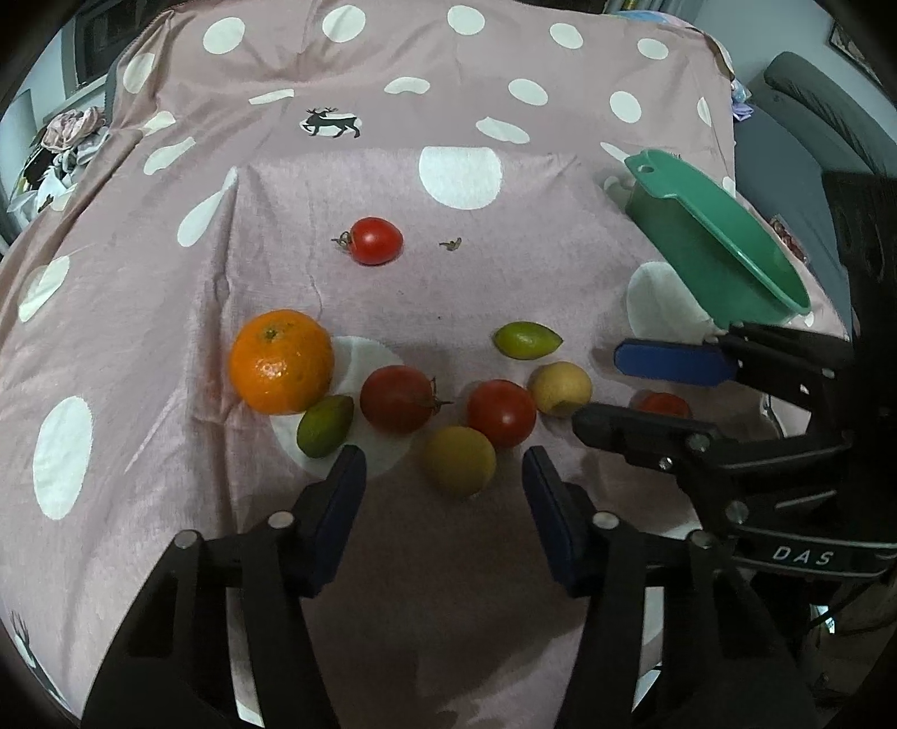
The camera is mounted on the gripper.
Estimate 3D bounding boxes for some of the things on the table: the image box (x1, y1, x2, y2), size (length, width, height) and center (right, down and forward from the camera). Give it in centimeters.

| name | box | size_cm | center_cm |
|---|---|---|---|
| red tomato | [359, 365, 448, 435] | [2.7, 2.5, 2.0] | [-2.0, 1.6, 13.5] |

